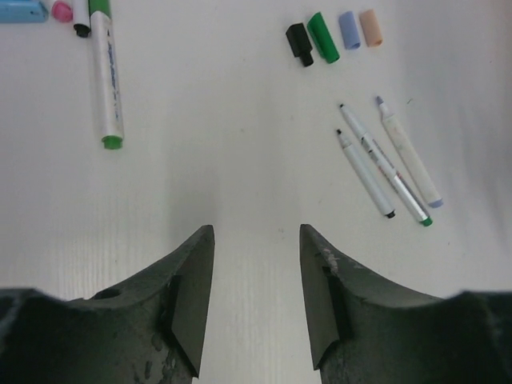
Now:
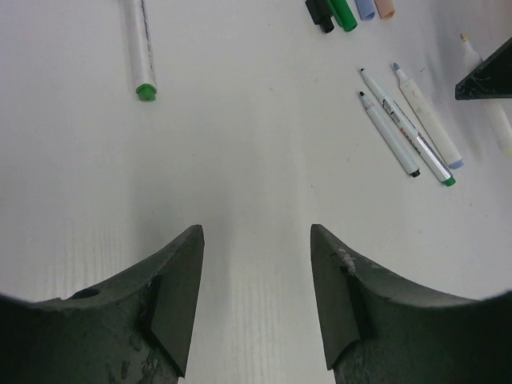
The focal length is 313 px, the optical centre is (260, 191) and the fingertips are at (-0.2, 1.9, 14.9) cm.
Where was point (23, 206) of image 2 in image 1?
out of view
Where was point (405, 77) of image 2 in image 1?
[388, 112]
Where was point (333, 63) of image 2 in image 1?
[311, 99]
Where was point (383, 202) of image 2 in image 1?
[354, 245]
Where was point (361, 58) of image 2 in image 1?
[343, 91]
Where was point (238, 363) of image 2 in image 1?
out of view
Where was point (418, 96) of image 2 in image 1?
[400, 132]
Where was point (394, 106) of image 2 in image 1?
[373, 144]
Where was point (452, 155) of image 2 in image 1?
[431, 194]
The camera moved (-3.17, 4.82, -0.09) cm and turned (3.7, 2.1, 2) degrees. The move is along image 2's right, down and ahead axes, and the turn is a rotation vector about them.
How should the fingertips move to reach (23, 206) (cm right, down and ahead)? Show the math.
Same point in image 1: out of view, so can't triangulate
Depth by eye ≈ 17.2 cm
Right of the camera ≈ -13.2 cm
Down from the camera ≈ 0.9 cm
From the fingertips = (right, down, depth) − fingertips = (-13.2, 0.9, 17.2) − (-0.2, 1.9, 14.9) = (-13.0, -1.0, 2.3) cm
If I closed now, would that point be between the fingertips? no
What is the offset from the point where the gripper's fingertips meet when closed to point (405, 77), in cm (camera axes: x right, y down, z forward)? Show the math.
Same point in image 1: (388, 112)
Lens distortion: small
Corrected for the turn = (388, 112) rotated by (-3.7, -2.1, -2) degrees = (371, 130)
Shift in y = 130 − 77 = 53 px
Pixels from centre = 130 − 191 = -61 px
Depth = (focal length × move down − pixels from centre × move ahead) ÷ shift = (313 × 4.82 − (-61) × (-0.09)) ÷ 53 = (1508.66 − 5.49) ÷ 53 = 1503.17 ÷ 53 = 28.4 cm
Right of the camera = (x − centre x) × depth ÷ focal length = (405 − 260) × 28.4 ÷ 313 = 13.2 cm
Down from the camera = (y − centre y) × depth ÷ focal length = (77 − 191) × 28.4 ÷ 313 = -10.3 cm
From the fingertips = (right, down, depth) − fingertips = (13.2, -10.3, 28.4) − (-0.2, 1.9, 14.9) = (13.4, -12.2, 13.5) cm
If I closed now, would that point be between the fingertips? no
